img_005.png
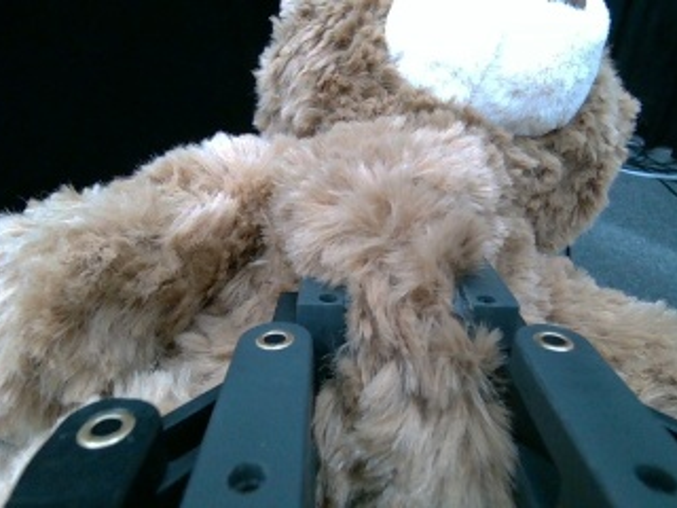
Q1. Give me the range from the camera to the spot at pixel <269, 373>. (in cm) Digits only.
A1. 6.7

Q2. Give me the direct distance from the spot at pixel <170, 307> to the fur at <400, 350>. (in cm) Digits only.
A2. 5.5

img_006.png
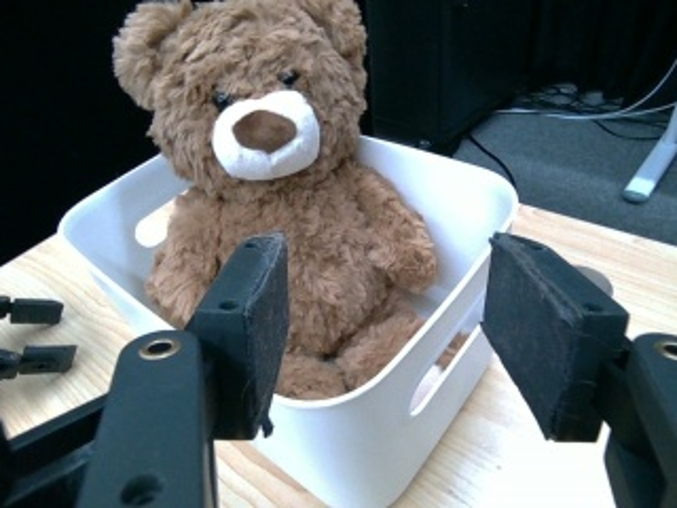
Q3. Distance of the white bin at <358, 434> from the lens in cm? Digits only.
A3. 19.5

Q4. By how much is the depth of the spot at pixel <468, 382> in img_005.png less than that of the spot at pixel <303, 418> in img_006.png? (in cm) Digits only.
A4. 10.8

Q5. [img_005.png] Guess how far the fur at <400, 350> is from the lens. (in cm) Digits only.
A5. 7.6

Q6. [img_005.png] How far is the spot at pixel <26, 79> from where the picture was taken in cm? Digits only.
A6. 70.8

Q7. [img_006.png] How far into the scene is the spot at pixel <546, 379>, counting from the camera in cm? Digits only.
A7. 7.8

